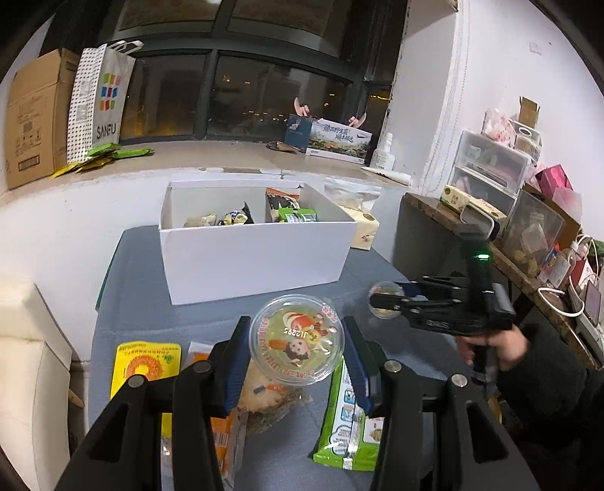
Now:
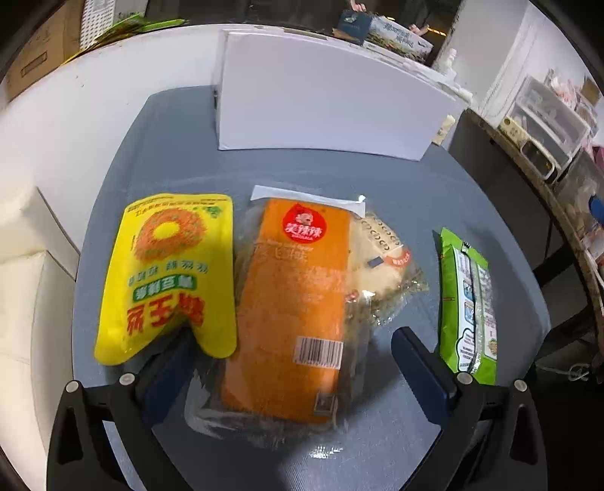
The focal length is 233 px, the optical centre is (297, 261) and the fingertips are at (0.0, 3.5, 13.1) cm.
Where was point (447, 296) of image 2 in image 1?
[331, 403]
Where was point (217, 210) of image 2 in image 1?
[170, 358]
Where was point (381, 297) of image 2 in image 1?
[263, 411]
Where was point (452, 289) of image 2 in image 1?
[334, 398]
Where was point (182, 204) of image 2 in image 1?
[150, 352]
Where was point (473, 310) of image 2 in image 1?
[352, 411]
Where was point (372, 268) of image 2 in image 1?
[256, 393]
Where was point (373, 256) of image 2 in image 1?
[258, 385]
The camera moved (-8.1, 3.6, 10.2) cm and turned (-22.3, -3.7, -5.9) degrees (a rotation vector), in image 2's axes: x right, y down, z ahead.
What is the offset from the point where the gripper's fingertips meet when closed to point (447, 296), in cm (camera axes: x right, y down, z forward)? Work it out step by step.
Same point in image 1: (331, 403)
Lens distortion: too large to triangulate
Estimated depth ≈ 15.9 cm
Right of the camera ≈ 12.1 cm
Down from the camera ≈ 2.8 cm
From the fingertips = (right, down, depth) − fingertips = (12.1, 2.8, 15.9) − (0.0, 3.5, 13.1) = (12.1, -0.7, 2.8) cm
Between the fingers? no
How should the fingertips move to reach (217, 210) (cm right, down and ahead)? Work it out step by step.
Same point in image 1: (170, 358)
Lens distortion: too large to triangulate
Estimated depth ≈ 14.6 cm
Right of the camera ≈ -5.3 cm
Down from the camera ≈ -3.4 cm
From the fingertips = (right, down, depth) − fingertips = (-5.3, -3.4, 14.6) − (0.0, 3.5, 13.1) = (-5.3, -6.9, 1.5) cm
Between the fingers? no
